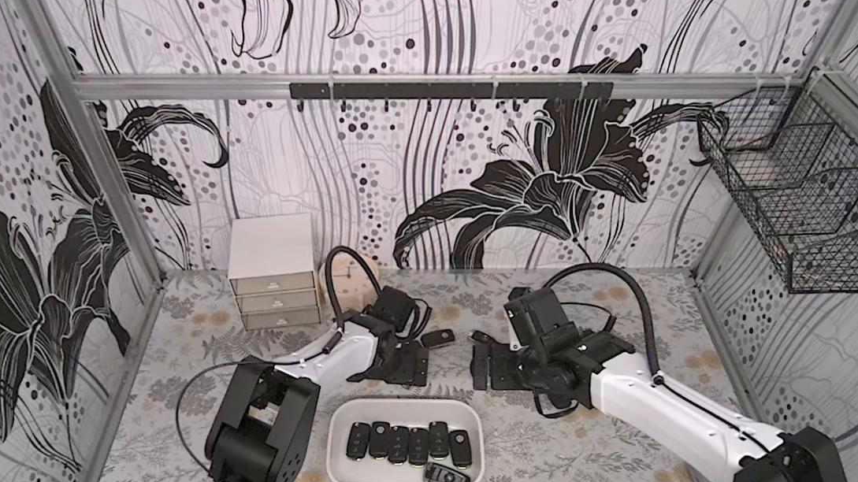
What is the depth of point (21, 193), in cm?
83.5
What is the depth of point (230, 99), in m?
0.973
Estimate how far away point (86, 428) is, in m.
1.014
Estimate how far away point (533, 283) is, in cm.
122.4
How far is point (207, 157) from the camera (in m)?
1.053
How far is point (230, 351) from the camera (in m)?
1.109
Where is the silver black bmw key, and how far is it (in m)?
(436, 473), 0.926 m
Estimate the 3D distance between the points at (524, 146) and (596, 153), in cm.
13.9
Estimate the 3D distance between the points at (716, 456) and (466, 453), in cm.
49.3
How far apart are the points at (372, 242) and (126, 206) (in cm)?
48.3
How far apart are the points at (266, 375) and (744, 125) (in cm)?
92.0
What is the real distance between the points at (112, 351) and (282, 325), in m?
0.328
